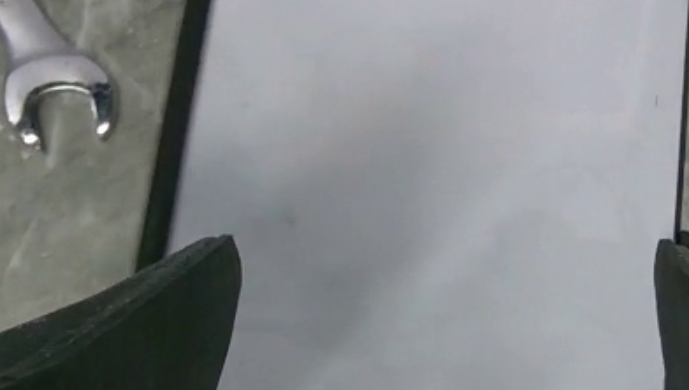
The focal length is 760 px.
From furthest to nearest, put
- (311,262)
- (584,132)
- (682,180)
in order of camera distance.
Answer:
(682,180)
(584,132)
(311,262)

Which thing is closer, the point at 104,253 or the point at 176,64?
the point at 176,64

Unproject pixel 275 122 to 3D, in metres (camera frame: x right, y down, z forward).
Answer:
(-0.017, -0.019, 0.202)

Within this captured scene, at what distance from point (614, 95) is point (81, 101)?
9.35 inches

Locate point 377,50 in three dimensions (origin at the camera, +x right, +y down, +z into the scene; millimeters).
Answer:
(10, -43, 227)

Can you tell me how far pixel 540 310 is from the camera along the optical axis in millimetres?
287

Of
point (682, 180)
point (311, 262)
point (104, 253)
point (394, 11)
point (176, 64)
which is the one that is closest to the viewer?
point (176, 64)

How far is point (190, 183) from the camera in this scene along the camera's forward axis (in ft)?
0.610

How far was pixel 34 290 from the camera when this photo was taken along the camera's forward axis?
0.342 metres

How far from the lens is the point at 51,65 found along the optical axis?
0.347 m

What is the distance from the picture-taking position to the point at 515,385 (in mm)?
276

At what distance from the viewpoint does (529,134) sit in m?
0.283

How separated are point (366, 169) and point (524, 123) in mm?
86

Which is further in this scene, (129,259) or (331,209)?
(129,259)

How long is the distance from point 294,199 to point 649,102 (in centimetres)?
23.1

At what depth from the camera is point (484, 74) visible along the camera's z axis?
26.3cm

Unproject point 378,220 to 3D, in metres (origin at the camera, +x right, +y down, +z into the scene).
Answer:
(0.011, 0.007, 0.227)

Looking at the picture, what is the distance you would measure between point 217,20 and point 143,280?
0.085 m

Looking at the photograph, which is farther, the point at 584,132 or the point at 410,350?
the point at 584,132

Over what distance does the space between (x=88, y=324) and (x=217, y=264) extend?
0.119 ft

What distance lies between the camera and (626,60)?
0.342 m

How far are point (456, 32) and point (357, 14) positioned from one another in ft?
0.150

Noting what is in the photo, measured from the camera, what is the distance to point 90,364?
0.102 meters
